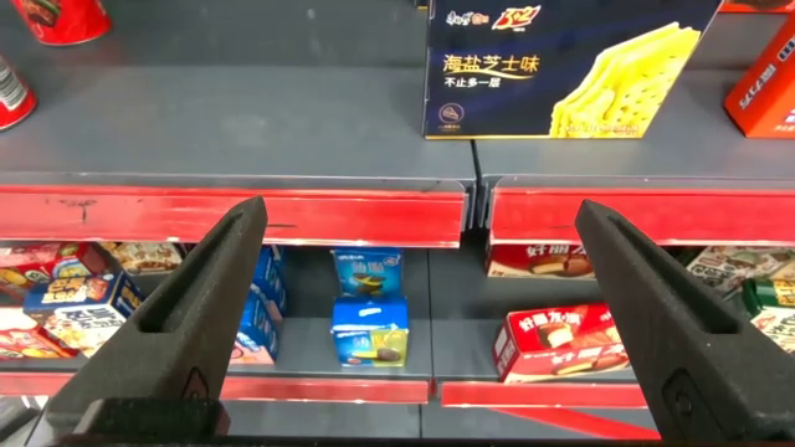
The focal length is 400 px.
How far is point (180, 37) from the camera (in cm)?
38.2
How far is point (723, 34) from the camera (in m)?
0.377
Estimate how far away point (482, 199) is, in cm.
27.1
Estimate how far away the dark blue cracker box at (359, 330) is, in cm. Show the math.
Real size ≈ 9.5 cm
Opposite edges: (332, 330), (408, 330)
Size in pixels = 408 - 332 = 76 px
Depth = focal length · real size / size in pixels = 400 · 9.5 / 76 = 50.0 cm
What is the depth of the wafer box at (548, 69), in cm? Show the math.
Real size ≈ 15.5 cm
Opposite edges: (427, 69), (680, 69)
Size in pixels = 680 - 427 = 253 px
Depth = focal length · real size / size in pixels = 400 · 15.5 / 253 = 24.5 cm
